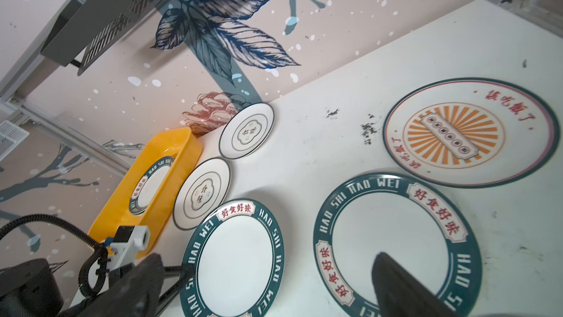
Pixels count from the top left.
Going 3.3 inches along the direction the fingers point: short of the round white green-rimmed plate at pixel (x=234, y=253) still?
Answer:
Yes.
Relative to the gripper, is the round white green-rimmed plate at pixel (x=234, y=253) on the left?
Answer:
Yes.
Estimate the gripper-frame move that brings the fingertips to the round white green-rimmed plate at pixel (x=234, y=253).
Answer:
2.0 inches to the left, 8.5 inches down, 6.6 inches forward.
